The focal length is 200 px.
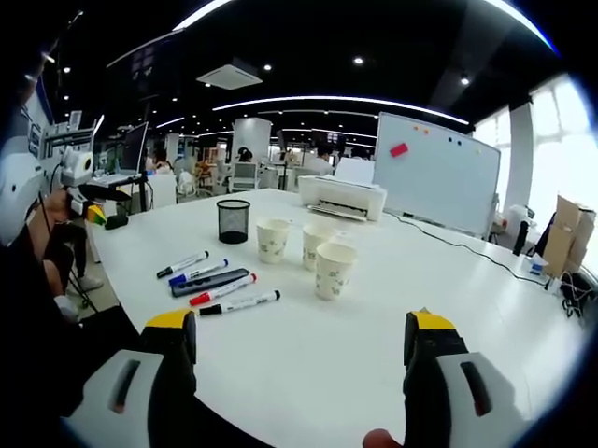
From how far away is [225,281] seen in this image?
0.32 meters

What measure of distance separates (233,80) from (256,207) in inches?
129.50

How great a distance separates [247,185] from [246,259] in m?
3.16

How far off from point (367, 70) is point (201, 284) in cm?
373.2

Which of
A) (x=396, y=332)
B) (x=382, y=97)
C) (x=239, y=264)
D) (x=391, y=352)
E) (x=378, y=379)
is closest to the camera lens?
(x=378, y=379)

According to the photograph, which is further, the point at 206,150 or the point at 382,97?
the point at 206,150

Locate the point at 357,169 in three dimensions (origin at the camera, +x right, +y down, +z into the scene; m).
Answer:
(0.344, -0.345, 1.108)

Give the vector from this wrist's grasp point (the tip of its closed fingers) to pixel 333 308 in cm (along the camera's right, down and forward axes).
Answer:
(4.3, 7.9, 17.3)

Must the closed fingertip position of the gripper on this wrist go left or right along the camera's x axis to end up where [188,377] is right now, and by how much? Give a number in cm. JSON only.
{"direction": "left", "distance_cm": 5.1}

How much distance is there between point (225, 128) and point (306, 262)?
5.50 metres

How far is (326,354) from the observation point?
0.21 m

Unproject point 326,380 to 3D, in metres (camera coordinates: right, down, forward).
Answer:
(0.030, 0.175, 0.172)

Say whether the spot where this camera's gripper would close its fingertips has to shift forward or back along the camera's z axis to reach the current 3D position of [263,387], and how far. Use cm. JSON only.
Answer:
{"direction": "forward", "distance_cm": 2.7}

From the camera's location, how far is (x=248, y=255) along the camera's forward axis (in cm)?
44.2

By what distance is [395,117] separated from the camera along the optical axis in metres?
0.96

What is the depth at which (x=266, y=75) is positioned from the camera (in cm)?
278.6

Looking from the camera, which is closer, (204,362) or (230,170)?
(204,362)

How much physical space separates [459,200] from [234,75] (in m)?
3.52

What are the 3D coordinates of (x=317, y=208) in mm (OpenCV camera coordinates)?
(78, -83, 891)

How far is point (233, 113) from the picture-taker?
4523mm

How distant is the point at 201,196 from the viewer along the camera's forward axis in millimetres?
4141

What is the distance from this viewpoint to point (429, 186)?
98.6 centimetres

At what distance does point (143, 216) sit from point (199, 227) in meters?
0.30

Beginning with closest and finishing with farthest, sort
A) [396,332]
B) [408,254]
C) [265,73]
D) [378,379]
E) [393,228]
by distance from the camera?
[378,379]
[396,332]
[408,254]
[393,228]
[265,73]

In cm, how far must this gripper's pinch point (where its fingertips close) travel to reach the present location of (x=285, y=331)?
15.0

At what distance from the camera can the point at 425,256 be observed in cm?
54.3

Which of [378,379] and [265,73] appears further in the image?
[265,73]
